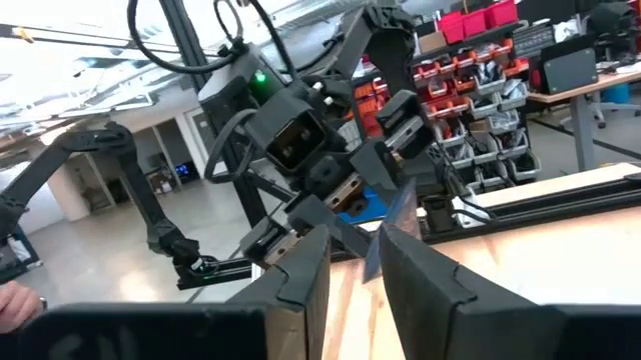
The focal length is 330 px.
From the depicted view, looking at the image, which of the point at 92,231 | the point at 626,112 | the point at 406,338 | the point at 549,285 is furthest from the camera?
the point at 92,231

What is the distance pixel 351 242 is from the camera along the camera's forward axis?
232 mm

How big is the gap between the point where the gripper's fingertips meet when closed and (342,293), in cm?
49.5

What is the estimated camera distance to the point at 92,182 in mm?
4814

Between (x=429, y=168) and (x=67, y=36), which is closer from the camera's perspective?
(x=429, y=168)

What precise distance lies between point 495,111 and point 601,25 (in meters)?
1.845

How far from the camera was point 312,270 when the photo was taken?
0.071 m

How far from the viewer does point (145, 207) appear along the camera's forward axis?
71.7cm

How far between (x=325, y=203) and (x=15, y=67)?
519.7cm

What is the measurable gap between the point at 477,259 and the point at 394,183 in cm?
36.7

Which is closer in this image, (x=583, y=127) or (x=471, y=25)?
(x=471, y=25)

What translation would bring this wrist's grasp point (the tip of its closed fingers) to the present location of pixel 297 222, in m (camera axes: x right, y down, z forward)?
(-0.029, 0.013, 0.137)

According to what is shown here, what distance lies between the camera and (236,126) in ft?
0.900

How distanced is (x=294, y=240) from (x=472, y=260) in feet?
1.267

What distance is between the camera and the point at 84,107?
4.492 metres

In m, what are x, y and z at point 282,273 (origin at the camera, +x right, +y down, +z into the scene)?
(-0.009, 0.020, 0.070)

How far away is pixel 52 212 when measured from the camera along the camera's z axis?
15.202 ft

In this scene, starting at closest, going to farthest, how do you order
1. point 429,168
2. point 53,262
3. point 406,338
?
point 406,338, point 429,168, point 53,262

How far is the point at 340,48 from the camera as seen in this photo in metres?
0.415

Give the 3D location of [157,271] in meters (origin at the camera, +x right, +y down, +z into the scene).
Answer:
(-1.639, 0.902, 3.204)

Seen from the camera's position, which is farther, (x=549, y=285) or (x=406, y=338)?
(x=549, y=285)

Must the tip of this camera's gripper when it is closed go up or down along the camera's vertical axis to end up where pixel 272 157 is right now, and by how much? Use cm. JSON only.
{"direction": "up", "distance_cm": 3.7}

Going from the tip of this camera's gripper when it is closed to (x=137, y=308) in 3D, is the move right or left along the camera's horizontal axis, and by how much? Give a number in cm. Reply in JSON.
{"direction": "left", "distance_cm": 3.1}

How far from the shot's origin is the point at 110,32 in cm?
406.4

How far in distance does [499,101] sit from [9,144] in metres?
5.768

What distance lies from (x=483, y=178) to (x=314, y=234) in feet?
7.486

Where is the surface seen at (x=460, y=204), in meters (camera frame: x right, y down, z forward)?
(0.266, 0.046, 0.625)
